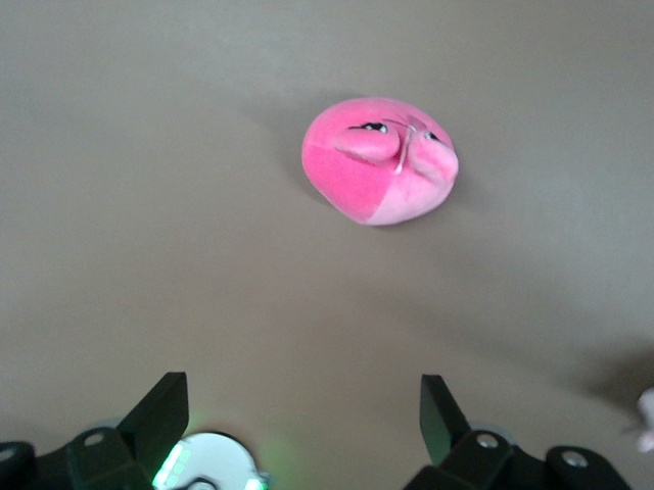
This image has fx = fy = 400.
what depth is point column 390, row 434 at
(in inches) 26.3 inches
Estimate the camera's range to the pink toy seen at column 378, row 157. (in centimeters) 39.9 centimeters
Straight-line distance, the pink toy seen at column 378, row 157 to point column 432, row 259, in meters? 0.241 meters
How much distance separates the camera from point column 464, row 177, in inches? 21.9 inches
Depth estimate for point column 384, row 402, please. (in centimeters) 65.4 centimeters
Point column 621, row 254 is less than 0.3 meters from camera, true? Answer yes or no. no
